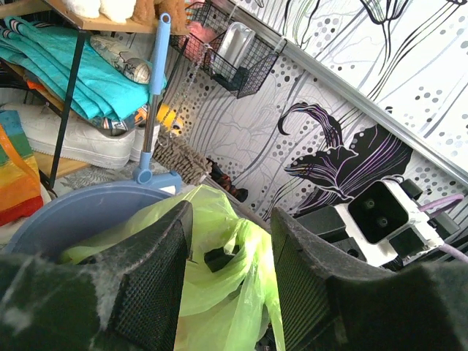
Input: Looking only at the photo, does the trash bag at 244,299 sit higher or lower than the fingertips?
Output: Lower
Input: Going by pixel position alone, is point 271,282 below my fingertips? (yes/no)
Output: Yes
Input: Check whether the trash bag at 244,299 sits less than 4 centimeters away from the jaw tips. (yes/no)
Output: No
